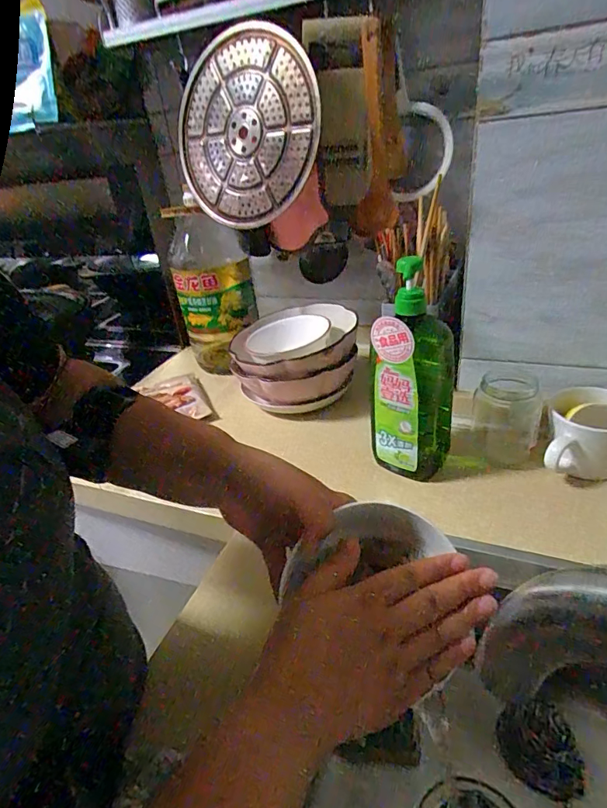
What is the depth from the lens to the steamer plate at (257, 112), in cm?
70.0
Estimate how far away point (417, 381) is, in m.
0.54
